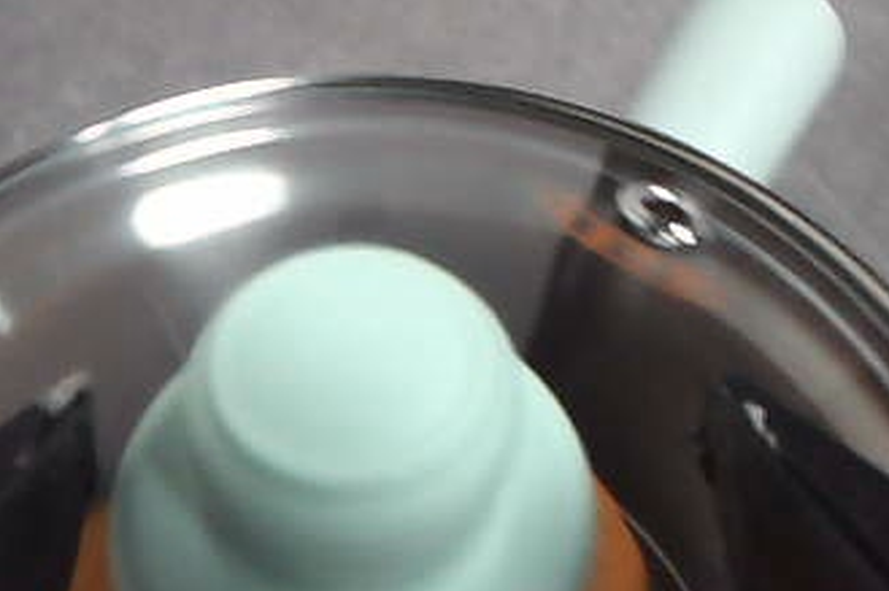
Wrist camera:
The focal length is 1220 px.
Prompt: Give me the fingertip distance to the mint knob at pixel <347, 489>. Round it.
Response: 2 cm

